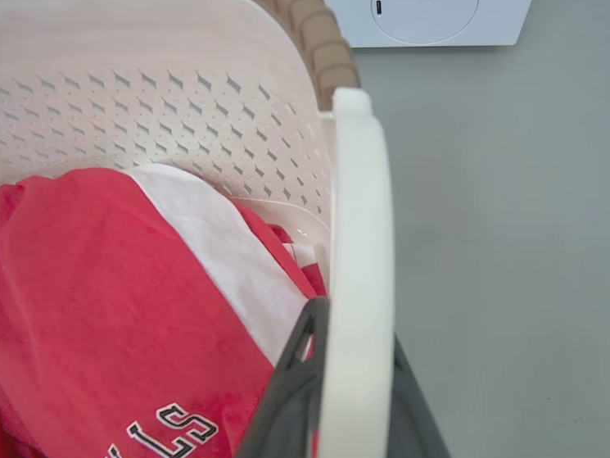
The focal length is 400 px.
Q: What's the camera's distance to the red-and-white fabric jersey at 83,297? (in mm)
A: About 185 millimetres
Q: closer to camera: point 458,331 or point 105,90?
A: Point 105,90
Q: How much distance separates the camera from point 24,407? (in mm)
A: About 174 millimetres
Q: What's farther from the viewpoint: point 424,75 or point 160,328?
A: Point 424,75
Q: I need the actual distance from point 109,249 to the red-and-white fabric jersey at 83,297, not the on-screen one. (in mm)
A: About 23 millimetres
